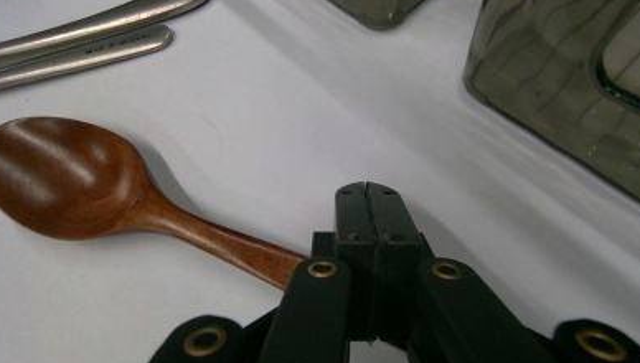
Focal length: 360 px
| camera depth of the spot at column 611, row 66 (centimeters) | 8.2 |
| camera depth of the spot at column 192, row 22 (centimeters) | 16.0 |
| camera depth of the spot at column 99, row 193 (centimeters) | 11.9 |
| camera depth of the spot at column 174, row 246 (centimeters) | 11.8 |
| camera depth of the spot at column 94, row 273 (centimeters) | 11.9 |
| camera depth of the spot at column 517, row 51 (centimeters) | 9.7 |
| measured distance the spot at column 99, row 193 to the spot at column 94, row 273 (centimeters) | 2.6 |
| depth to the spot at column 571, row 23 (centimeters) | 8.2 |
